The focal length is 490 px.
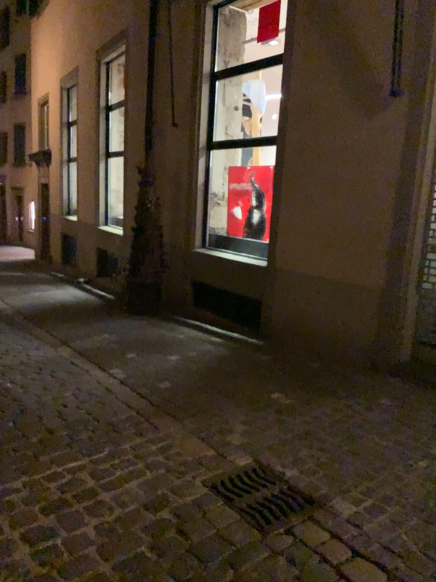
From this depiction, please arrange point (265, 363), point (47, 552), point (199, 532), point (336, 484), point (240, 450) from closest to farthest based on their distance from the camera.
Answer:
1. point (47, 552)
2. point (199, 532)
3. point (336, 484)
4. point (240, 450)
5. point (265, 363)

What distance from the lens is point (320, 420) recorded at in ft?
10.8

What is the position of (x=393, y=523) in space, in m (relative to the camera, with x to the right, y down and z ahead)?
(0.81, 1.10, 2.25)

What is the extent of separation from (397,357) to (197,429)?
1.93 m

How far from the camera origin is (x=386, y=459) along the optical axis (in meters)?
2.81

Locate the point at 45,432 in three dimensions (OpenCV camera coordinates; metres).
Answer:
(-1.07, 0.92, 3.03)

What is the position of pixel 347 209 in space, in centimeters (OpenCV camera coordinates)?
(119, -69, 443)

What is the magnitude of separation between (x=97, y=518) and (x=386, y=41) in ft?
13.3

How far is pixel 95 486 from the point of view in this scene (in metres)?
2.48

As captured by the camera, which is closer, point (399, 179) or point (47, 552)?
point (47, 552)

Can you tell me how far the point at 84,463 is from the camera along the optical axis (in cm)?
269

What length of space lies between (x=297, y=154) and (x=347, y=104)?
714 millimetres

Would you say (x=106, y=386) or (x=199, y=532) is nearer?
(x=199, y=532)

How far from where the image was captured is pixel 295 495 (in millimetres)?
2490

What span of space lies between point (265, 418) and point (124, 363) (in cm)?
166

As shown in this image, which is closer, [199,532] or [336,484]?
[199,532]

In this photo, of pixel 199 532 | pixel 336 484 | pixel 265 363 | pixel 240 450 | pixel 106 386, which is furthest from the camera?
pixel 265 363

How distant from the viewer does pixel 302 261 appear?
16.1ft

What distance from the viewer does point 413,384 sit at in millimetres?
3867

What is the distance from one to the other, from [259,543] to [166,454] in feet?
2.91

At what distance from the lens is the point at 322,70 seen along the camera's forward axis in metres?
4.52

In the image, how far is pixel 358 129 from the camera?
4.27m

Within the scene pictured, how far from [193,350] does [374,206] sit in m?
2.21
